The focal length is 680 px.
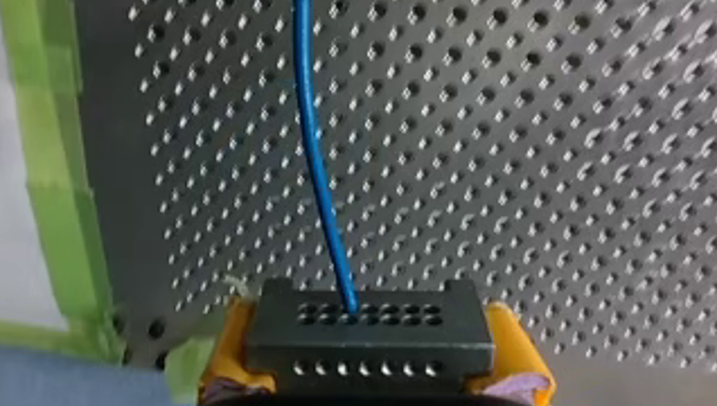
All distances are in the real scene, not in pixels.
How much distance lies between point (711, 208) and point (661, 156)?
0.045 metres

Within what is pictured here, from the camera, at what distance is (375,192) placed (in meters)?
0.404

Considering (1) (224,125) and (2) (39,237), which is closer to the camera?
(1) (224,125)

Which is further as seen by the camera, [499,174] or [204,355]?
[204,355]

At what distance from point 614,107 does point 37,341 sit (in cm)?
44.3

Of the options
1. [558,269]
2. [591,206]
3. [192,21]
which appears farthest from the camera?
[558,269]

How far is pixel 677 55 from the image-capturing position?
34.2 cm

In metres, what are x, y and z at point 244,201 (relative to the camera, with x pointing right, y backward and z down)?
(-0.071, -0.423, -0.001)

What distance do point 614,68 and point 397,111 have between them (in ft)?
0.373

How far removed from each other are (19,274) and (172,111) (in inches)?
7.42

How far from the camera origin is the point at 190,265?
1.481 feet

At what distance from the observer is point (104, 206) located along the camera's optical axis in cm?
43.6

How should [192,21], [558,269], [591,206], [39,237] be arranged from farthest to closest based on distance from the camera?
[39,237] → [558,269] → [591,206] → [192,21]

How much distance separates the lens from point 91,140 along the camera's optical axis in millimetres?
412

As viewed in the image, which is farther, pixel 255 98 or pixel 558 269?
pixel 558 269

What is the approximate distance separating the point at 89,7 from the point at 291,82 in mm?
114

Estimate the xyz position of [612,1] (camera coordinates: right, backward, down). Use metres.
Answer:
(0.122, -0.331, -0.097)

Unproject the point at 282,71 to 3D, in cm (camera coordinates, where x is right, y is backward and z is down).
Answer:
(-4.1, -37.2, -7.2)

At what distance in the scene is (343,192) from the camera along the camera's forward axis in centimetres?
40.7

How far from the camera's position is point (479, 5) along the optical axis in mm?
340

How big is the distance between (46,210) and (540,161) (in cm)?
31.3

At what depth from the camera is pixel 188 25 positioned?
1.201ft

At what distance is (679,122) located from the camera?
0.357 meters
